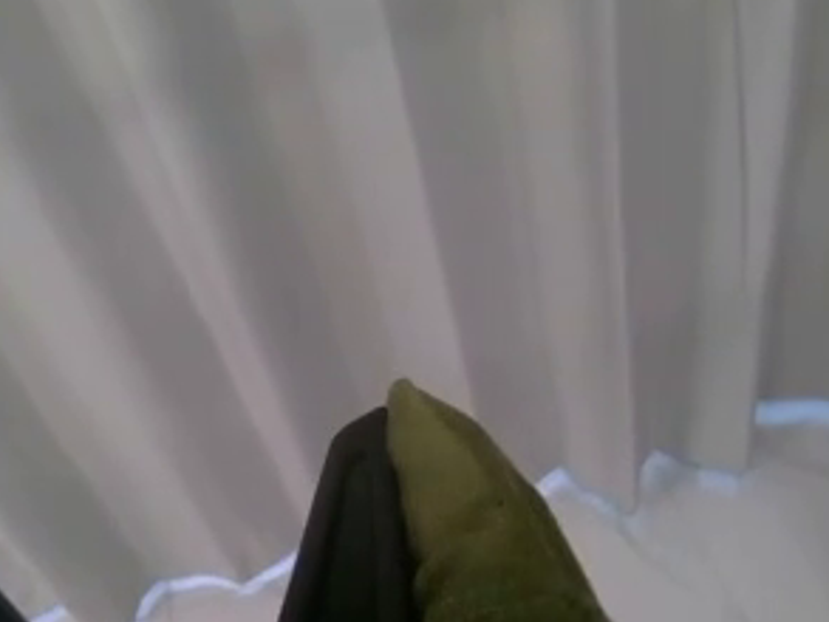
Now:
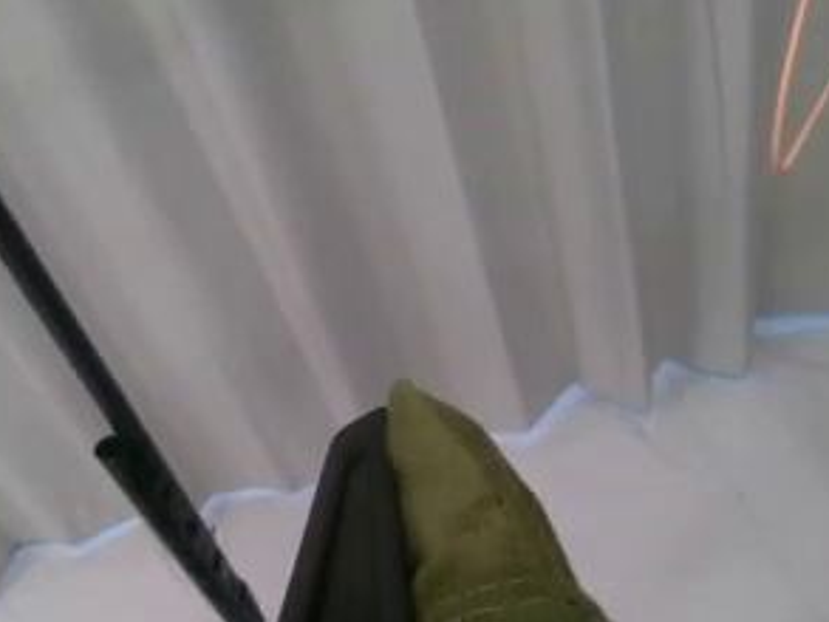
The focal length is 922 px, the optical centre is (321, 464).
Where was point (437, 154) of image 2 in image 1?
[421, 239]
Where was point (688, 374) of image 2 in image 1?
[680, 468]
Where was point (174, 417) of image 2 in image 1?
[112, 508]
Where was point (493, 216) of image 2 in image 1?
[481, 305]
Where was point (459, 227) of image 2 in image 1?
[443, 317]
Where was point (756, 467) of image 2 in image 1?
[758, 584]
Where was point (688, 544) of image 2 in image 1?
out of view
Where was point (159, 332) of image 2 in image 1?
[97, 421]
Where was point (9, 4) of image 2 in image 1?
out of view
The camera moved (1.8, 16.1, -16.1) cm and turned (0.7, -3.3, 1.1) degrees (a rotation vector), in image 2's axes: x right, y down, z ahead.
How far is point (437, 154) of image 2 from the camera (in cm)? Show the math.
Same point in image 1: (421, 239)
Lens distortion: small
Without the rotation = (421, 239) rotated by (-0.7, 3.3, -1.1) degrees = (470, 247)
Parallax in y = 247 − 154 = 93 px
Pixels from centre = 247 − 464 = -217 px
Depth = (focal length × move down − pixels from centre × move ahead) / parallax = (922 × 16.1 − (-217) × (-16.1)) / 93 = (14844.2 − 3493.7) / 93 = 11350.5 / 93 = 122.0 cm
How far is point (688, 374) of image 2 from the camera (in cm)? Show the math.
Same point in image 1: (680, 468)
Lens distortion: small
Without the rotation = (680, 468) rotated by (-0.7, 3.3, -1.1) degrees = (743, 472)
Parallax in y = 472 − 374 = 98 px
Pixels from centre = 472 − 464 = 8 px
Depth = (focal length × move down − pixels from centre × move ahead) / parallax = (922 × 16.1 − 8 × (-16.1)) / 98 = (14844.2 − (-128.8)) / 98 = 14973 / 98 = 152.8 cm
